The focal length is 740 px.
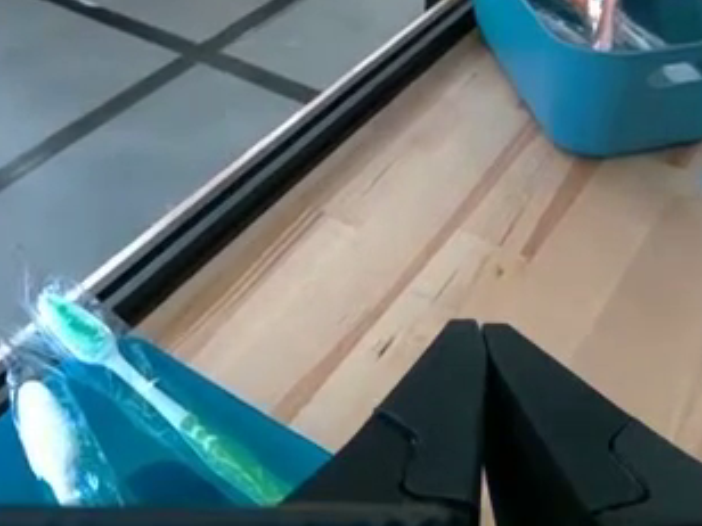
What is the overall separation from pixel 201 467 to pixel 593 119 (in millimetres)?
282

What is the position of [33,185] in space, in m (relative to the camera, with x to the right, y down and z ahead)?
(-0.752, -0.187, 1.813)

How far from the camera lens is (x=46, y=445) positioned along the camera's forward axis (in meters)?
0.227

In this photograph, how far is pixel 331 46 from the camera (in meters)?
2.221

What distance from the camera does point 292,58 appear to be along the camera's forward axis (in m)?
2.177

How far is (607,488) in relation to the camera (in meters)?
0.060

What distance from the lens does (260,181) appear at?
408 mm

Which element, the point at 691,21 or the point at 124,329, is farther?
the point at 691,21

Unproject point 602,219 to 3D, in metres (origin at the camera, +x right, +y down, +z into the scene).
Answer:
(0.136, -0.024, 0.388)

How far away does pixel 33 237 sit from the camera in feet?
5.505

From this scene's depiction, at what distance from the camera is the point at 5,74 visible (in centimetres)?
219.7

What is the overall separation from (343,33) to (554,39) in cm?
199.4

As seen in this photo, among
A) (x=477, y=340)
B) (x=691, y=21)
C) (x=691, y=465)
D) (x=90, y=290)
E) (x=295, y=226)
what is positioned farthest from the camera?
(x=691, y=21)

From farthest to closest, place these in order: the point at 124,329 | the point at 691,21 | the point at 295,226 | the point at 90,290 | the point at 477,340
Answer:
the point at 691,21 > the point at 295,226 > the point at 90,290 > the point at 124,329 > the point at 477,340

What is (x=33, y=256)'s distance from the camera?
164.1 cm

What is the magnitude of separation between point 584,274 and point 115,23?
2.333m

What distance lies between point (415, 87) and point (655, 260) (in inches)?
7.92

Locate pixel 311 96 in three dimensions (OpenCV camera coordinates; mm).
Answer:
(-106, -458, 2027)

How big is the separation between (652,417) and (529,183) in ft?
0.518

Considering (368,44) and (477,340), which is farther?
(368,44)

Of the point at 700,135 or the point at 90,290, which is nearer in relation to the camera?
the point at 90,290

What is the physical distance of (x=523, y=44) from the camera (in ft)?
1.404

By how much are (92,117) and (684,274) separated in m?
1.901
